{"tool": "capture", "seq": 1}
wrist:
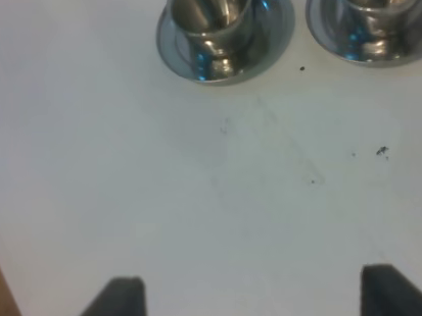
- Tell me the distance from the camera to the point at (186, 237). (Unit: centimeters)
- 38.0 cm
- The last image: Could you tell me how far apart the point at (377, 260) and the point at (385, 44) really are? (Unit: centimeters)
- 13.5 cm
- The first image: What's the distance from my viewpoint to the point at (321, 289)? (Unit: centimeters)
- 34.2 cm
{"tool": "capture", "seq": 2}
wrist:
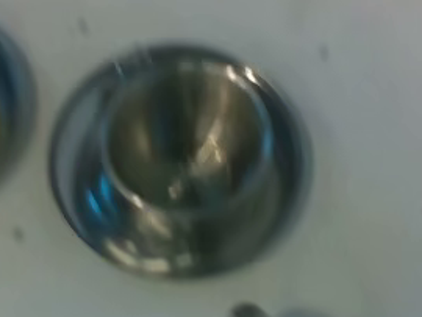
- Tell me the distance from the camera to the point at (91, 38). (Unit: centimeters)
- 37.7 cm
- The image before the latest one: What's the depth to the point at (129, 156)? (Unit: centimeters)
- 41.9 cm
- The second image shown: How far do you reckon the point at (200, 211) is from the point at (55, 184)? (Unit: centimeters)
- 6.5 cm
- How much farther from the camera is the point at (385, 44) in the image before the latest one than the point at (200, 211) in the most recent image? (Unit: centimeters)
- 6.8 cm
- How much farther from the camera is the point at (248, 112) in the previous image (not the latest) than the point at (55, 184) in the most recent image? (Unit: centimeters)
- 5.4 cm
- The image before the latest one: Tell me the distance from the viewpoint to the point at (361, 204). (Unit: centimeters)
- 35.4 cm
